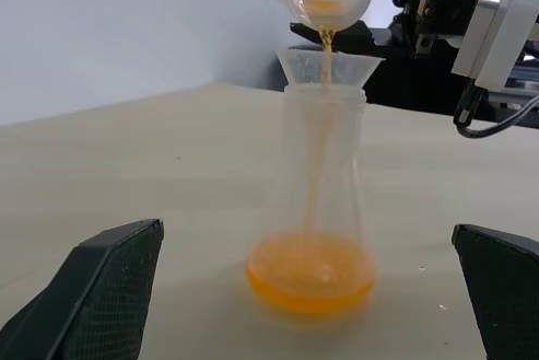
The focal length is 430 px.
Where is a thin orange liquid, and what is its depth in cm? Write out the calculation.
Location: (311, 280)
Edges: (247, 274), (373, 274)
Apparent span = 373 - 247 = 126 px
True span: about 8.1 cm
Depth = focal length * true span / apparent span = 430 * 8.1 / 126 = 27.6 cm
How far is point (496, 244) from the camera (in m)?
0.085
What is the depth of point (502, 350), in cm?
8.1
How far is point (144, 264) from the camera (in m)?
0.089
